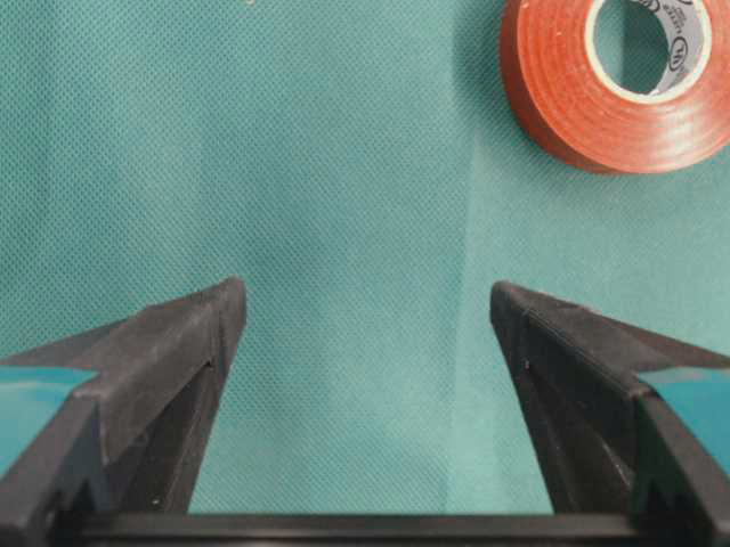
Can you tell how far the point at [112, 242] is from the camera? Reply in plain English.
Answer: Looking through the camera, the point at [112, 242] is about 0.201 m away.
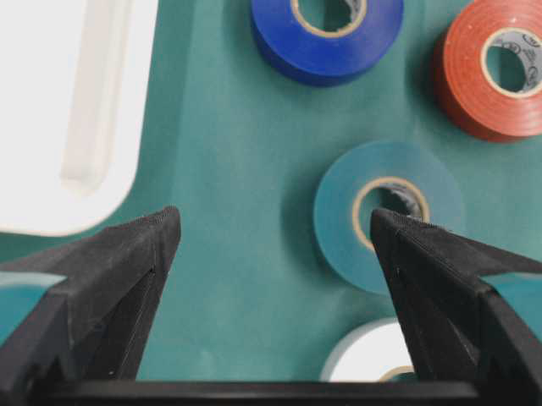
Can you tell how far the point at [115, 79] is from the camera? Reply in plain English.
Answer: Looking through the camera, the point at [115, 79] is about 0.257 m away.
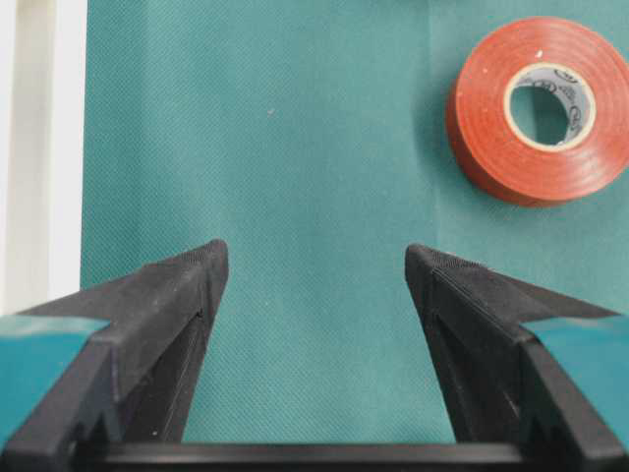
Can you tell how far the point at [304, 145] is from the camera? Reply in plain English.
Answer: Looking through the camera, the point at [304, 145] is about 0.258 m away.
